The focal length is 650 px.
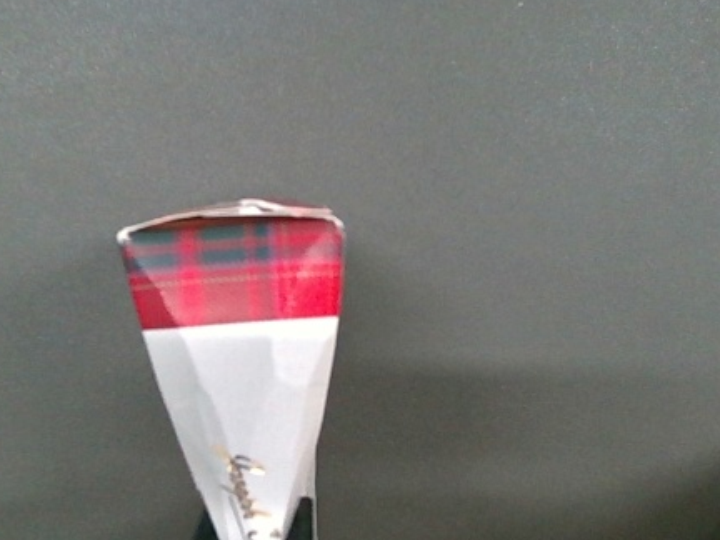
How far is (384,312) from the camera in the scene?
0.225m

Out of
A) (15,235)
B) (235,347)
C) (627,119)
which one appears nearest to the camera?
(235,347)

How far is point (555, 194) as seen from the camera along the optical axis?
232 mm

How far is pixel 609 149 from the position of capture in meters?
0.234

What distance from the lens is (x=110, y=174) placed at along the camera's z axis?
0.669ft

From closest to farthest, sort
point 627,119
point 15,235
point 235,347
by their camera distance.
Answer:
1. point 235,347
2. point 15,235
3. point 627,119

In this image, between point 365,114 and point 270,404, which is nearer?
point 270,404

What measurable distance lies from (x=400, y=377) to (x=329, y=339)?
115mm

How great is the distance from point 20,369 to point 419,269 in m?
0.138

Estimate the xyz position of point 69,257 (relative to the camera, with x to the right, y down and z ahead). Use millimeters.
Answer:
(-95, -4, 204)

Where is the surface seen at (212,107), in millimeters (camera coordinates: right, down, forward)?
(-47, -52, 208)

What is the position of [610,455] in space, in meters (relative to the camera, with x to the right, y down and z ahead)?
(0.094, 0.070, 0.246)

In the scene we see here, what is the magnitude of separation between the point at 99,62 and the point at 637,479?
0.790 ft

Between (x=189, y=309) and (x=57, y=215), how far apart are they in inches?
4.53

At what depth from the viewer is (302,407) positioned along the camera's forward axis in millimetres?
115

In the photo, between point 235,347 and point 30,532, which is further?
point 30,532

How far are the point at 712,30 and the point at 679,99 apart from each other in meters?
0.024

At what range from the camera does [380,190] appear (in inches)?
8.68

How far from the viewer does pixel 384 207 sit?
0.221 m

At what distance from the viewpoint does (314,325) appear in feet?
0.380

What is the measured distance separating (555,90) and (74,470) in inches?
8.22

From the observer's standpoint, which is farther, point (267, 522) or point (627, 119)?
point (627, 119)

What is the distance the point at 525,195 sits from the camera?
230 mm
